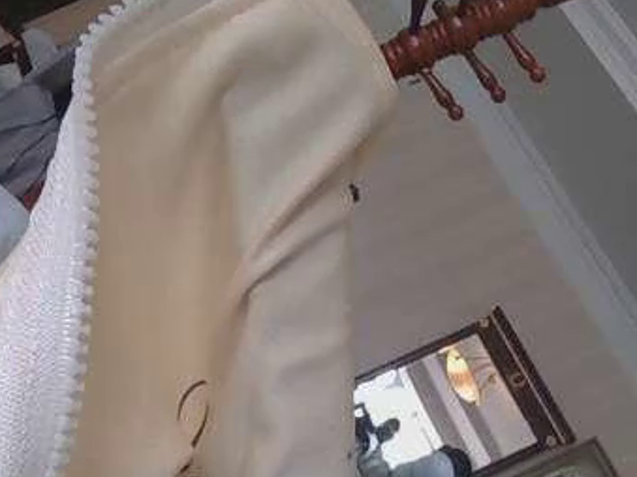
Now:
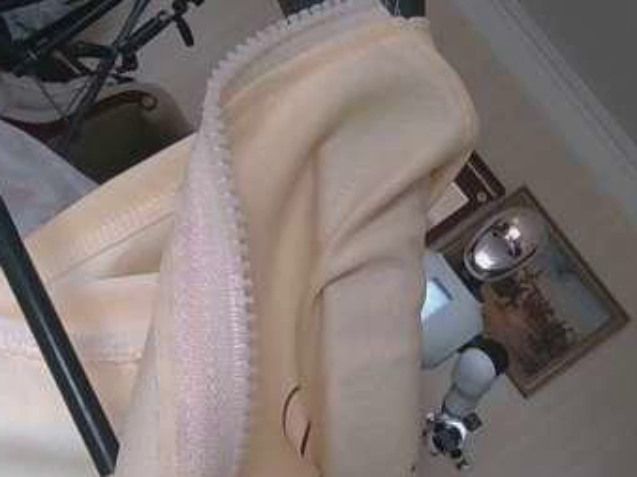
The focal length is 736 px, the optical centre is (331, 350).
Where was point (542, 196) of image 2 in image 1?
[609, 449]
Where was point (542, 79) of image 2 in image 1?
[627, 340]
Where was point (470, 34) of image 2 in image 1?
[563, 286]
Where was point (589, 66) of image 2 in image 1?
out of view
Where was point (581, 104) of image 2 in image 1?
out of view
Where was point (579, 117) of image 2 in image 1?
out of view
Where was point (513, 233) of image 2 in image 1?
out of view
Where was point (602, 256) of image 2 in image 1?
out of view
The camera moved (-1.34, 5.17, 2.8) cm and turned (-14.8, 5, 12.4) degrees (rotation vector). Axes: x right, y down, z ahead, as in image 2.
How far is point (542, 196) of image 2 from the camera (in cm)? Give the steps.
Match in image 1: (609, 449)
Lens distortion: small
Corrected for the turn = (609, 449) rotated by (14.8, -5, -12.4) degrees = (534, 205)
Parallax in y = 205 − 196 = 9 px, too small to triangulate
Estimated depth ≈ 344.6 cm
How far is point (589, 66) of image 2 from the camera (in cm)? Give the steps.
Match in image 1: out of view, so can't triangulate
Estimated depth ≈ 327.9 cm
